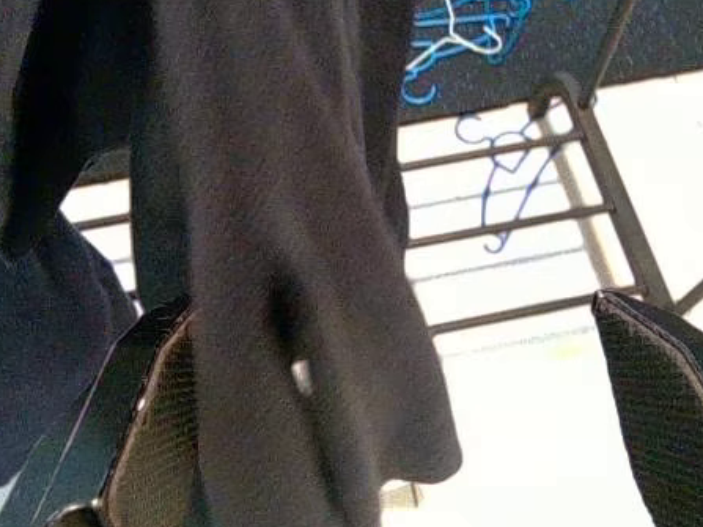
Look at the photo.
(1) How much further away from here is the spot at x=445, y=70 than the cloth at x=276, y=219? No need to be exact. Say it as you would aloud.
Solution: ninety-one centimetres
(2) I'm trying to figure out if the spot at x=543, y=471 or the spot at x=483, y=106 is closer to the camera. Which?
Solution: the spot at x=543, y=471
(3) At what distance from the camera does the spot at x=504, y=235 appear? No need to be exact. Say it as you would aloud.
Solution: eighty-nine centimetres
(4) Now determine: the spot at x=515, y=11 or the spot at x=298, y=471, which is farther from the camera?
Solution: the spot at x=515, y=11
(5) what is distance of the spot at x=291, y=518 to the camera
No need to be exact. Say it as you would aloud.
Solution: eleven centimetres
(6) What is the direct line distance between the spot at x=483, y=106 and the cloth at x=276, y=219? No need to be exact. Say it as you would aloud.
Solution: ninety-four centimetres
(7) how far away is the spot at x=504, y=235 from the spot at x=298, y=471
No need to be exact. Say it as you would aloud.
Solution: eighty-three centimetres
